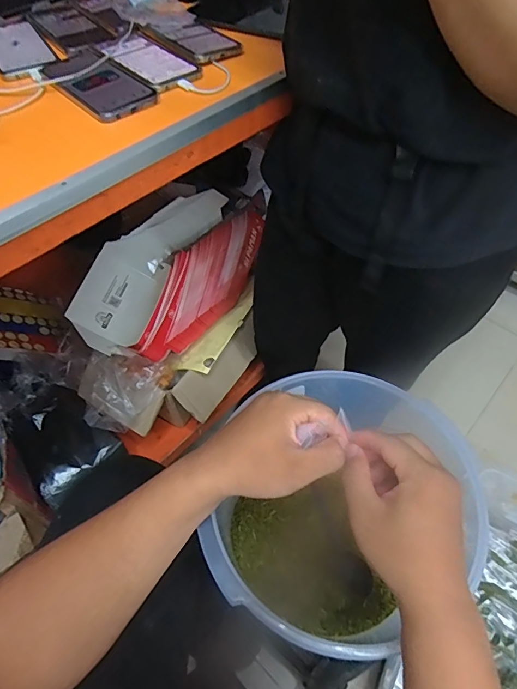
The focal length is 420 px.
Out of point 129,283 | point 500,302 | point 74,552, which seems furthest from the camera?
point 500,302

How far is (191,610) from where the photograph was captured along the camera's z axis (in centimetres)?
43.1

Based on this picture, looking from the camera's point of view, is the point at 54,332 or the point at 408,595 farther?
the point at 54,332

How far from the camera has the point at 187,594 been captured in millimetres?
427

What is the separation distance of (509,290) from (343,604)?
4.706ft

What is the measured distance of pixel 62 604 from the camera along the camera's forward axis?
312 mm

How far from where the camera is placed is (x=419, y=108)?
417mm

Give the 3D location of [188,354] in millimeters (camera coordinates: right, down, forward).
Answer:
(-152, 22, 929)

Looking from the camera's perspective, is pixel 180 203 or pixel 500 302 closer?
pixel 180 203

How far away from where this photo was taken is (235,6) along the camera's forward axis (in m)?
0.791

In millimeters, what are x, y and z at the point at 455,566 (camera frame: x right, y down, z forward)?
(137, 155, 296)

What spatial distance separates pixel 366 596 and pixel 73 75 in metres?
0.713

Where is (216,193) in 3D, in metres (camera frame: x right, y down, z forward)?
(-0.106, -0.384, 1.078)

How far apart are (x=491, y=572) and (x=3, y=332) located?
1259 millimetres

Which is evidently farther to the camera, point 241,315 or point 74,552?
point 241,315

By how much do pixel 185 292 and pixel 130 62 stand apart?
0.420 metres

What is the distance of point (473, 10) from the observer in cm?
30.9

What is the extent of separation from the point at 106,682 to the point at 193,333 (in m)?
0.629

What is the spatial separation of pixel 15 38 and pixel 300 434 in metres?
0.693

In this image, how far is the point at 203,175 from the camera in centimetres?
120.7

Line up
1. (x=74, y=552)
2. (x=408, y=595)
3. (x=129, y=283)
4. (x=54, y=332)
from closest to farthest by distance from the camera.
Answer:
1. (x=408, y=595)
2. (x=74, y=552)
3. (x=129, y=283)
4. (x=54, y=332)

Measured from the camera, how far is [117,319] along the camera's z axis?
0.963m

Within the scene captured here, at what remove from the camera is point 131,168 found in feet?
1.514
